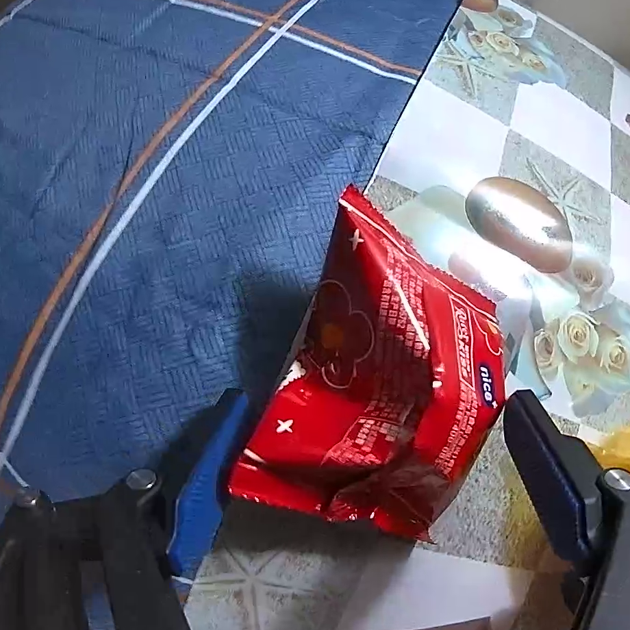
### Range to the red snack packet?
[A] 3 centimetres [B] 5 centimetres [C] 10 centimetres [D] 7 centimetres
C

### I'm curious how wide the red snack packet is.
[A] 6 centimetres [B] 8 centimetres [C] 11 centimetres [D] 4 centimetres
A

